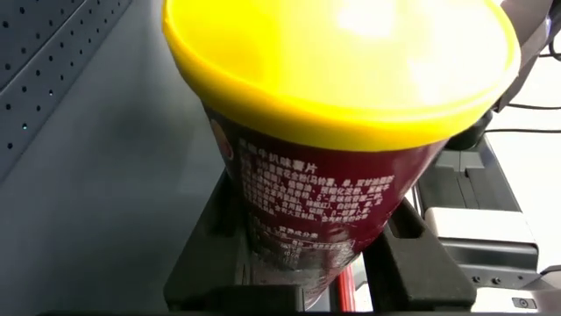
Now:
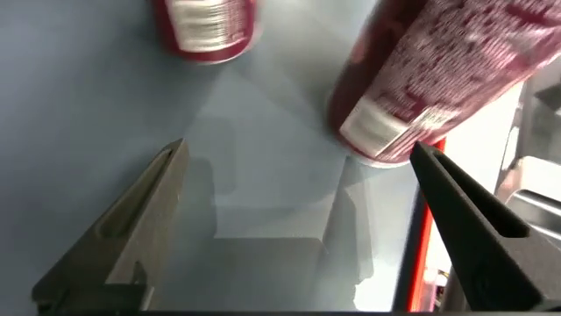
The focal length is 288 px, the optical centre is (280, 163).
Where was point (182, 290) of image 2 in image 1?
out of view
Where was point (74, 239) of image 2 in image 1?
out of view
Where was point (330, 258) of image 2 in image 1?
out of view
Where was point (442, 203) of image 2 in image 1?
on the gripper
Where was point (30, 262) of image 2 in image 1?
out of view
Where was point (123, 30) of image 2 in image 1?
[53, 265]
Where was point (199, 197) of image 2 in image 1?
out of view
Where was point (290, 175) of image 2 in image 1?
out of view
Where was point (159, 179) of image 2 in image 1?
on the gripper
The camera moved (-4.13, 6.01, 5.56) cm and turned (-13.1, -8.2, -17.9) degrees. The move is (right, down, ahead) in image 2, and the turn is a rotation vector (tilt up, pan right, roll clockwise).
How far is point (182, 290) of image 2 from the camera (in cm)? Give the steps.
In image 1: out of view, so can't triangulate
Estimated depth ≈ 13.4 cm
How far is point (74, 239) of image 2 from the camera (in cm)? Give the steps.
In image 1: out of view, so can't triangulate
Estimated depth ≈ 13.9 cm
